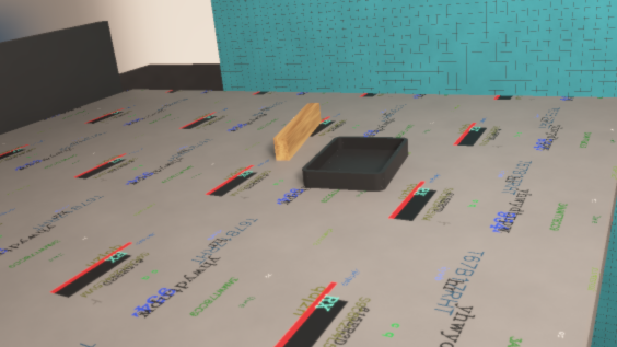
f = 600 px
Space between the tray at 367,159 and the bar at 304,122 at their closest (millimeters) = 41
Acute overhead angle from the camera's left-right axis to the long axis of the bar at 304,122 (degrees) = 75
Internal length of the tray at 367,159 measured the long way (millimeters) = 96
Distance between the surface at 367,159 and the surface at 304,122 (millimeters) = 115
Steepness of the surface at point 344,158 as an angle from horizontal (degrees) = 0
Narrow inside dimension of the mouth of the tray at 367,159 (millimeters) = 70
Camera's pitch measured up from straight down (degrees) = 70
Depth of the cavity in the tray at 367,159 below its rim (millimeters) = 13
